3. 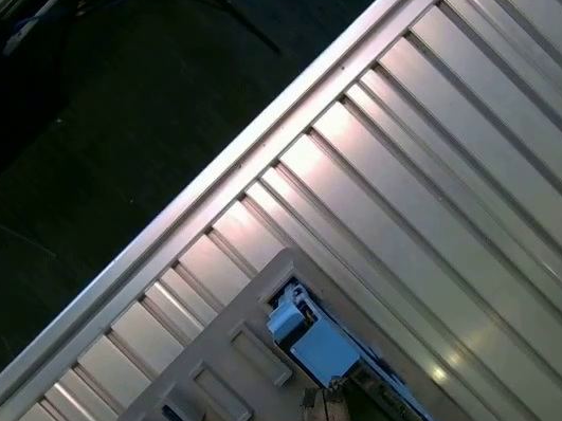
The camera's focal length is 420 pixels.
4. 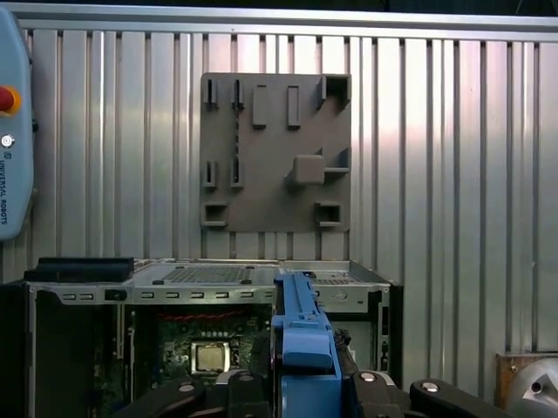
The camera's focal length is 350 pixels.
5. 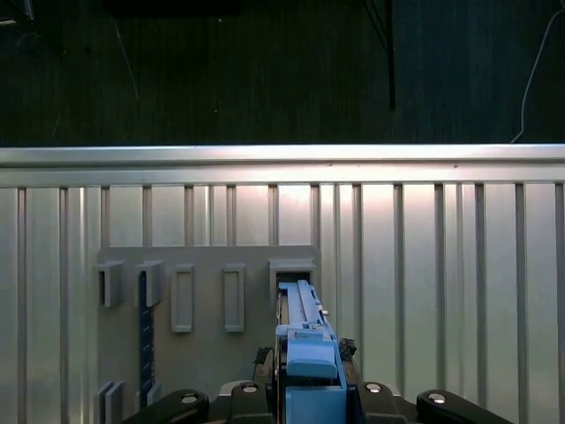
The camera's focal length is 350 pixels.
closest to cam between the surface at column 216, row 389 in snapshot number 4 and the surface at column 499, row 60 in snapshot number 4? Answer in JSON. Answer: {"value": "surface at column 216, row 389 in snapshot number 4"}
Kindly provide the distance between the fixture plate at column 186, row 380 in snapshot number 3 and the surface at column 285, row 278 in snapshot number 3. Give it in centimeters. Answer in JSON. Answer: {"value_cm": 11.8}
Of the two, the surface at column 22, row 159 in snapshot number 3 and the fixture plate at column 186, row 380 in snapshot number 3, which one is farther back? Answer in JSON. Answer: {"value": "surface at column 22, row 159 in snapshot number 3"}
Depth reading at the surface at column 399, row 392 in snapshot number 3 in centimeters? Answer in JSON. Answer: {"value_cm": 20.8}
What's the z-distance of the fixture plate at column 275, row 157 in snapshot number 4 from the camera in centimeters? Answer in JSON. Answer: {"value_cm": 47.1}
